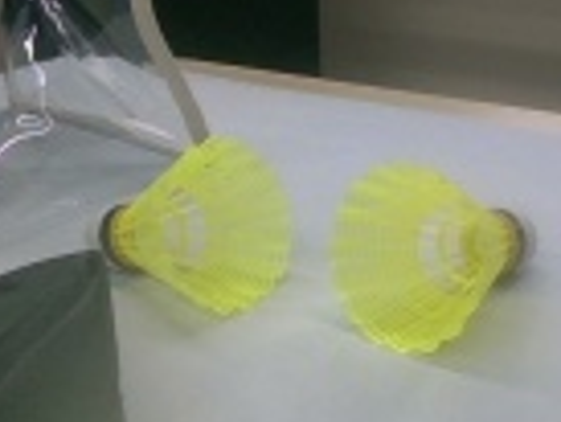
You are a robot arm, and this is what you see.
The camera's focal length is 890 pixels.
**Could you estimate how far point 423,260 is from the camera in millimetres?**
329 millimetres.

**How far does point 120,83 lie from the point of view of this shot in millimetres?**
478 millimetres.

**Of point 239,374 and point 2,239, is the latter farther from the camera? Yes or no?**
Yes.

**Please verify whether the lens is less than 900 millimetres from point 558,157. Yes or no?**
Yes.

